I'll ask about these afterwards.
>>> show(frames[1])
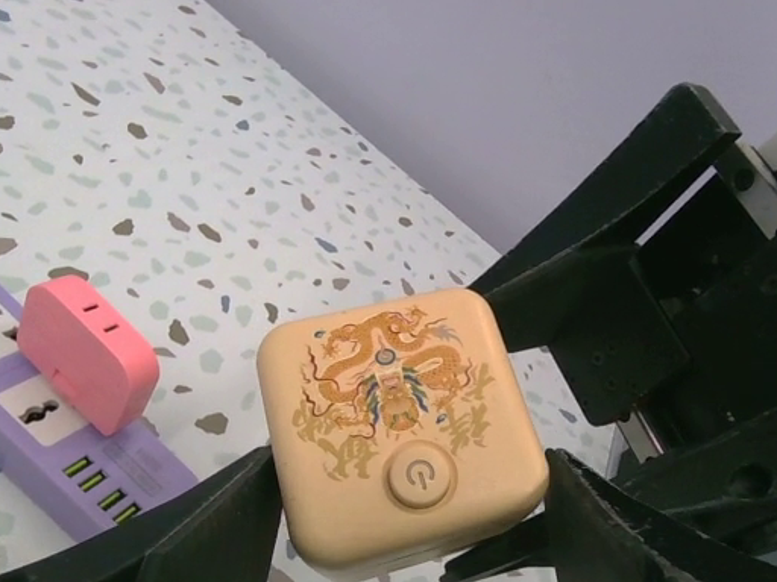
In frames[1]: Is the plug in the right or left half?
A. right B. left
B
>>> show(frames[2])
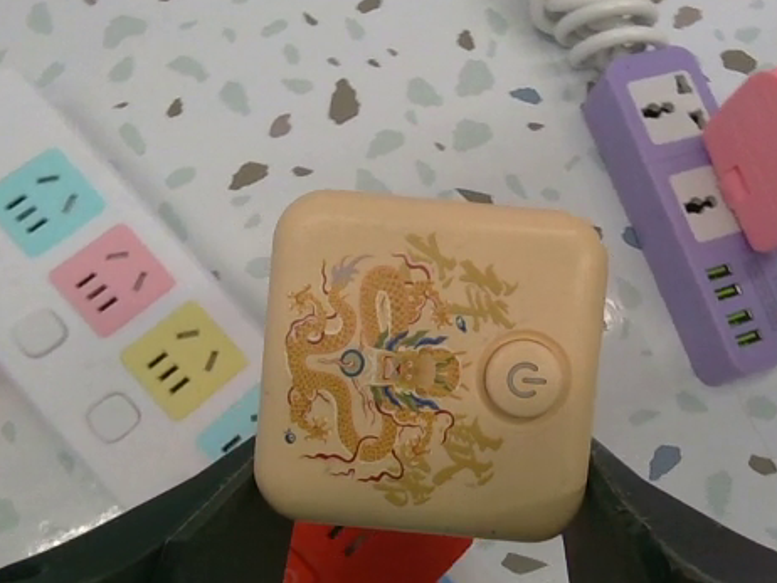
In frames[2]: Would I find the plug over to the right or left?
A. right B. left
B
